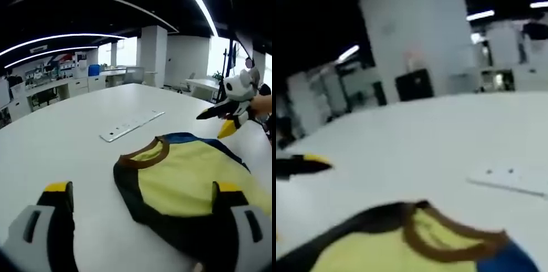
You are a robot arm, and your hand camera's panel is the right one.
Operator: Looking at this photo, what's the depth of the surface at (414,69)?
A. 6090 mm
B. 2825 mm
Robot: B
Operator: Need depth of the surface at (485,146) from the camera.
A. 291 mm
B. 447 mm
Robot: B
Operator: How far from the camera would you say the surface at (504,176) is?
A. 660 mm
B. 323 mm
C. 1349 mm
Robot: B
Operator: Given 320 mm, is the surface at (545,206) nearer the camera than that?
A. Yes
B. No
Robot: A
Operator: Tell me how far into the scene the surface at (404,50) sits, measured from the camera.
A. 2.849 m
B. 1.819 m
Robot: A
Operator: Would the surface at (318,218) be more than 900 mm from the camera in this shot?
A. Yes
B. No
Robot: B
